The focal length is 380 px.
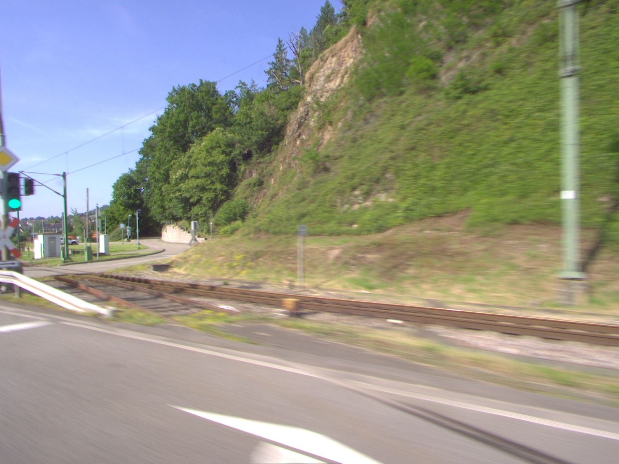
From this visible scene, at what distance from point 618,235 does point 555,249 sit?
149cm

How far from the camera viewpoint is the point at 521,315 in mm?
9358

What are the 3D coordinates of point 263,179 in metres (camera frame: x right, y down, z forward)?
(-6.92, -7.60, 56.87)

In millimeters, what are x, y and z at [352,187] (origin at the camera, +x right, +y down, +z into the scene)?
(2391, -2366, 21365)

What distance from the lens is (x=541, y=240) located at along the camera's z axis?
1220cm

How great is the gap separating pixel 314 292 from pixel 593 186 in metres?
9.92

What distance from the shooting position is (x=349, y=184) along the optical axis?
21.4 metres

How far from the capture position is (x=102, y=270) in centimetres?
2257

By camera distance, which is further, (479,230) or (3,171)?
(479,230)

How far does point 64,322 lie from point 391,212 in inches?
590

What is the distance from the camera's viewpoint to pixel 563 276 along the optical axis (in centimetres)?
974

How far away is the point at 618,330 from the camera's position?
729cm

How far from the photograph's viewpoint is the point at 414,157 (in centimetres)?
2020

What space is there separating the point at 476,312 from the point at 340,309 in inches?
145

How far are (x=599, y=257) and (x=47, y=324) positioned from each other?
1345 cm

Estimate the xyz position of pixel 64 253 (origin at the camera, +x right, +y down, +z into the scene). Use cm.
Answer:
(-2325, 198, 3517)

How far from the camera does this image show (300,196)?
2496cm

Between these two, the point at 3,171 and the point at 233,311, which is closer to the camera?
the point at 233,311

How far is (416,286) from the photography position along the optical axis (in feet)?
40.9

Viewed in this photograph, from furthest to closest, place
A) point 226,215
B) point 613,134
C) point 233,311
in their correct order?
point 226,215
point 613,134
point 233,311

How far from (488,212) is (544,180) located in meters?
2.20

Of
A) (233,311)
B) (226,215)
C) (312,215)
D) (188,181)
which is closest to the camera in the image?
(233,311)

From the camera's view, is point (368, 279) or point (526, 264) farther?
point (368, 279)
